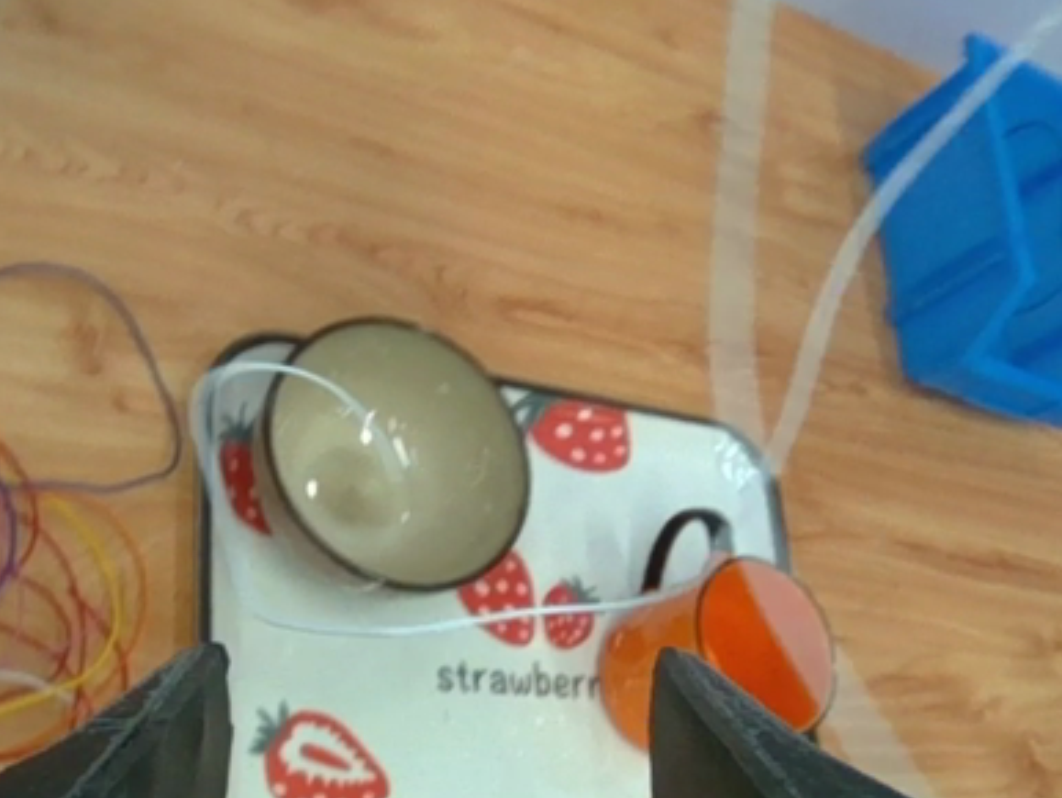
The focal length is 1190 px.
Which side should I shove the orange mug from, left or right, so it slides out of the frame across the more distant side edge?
Right
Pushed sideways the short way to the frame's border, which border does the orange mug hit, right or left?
Right
